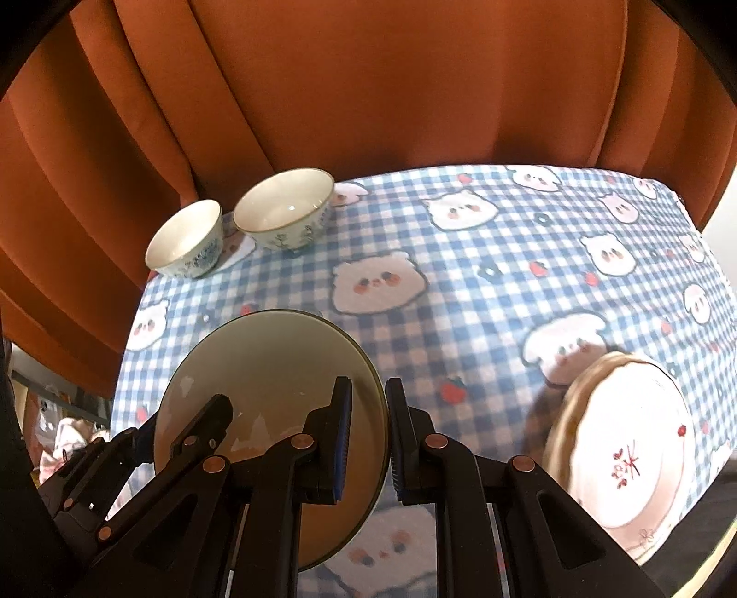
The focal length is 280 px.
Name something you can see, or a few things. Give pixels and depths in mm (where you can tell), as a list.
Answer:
- pink-patterned plate (631, 441)
- bowl (267, 376): 137 mm

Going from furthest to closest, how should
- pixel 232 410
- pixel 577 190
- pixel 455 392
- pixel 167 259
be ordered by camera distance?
pixel 577 190
pixel 167 259
pixel 455 392
pixel 232 410

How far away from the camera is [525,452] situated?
0.616 feet

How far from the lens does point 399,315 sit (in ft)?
0.89

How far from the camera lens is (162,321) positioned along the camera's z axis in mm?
314

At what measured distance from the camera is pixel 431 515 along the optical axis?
176 millimetres

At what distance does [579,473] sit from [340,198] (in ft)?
1.37

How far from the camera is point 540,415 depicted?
20.1cm

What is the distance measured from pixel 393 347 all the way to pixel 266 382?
0.461 feet

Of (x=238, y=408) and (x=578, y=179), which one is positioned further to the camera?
(x=578, y=179)

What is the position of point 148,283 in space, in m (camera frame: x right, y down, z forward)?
(-0.357, -0.053, 0.362)

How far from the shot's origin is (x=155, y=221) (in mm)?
407

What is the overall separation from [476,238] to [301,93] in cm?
28.6

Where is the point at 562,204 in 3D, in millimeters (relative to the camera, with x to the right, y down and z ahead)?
(300, -170, 334)

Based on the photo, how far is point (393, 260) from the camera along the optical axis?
0.31m

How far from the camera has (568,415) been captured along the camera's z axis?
15.8 centimetres

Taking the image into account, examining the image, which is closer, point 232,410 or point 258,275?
point 232,410

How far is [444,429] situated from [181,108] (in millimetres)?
453
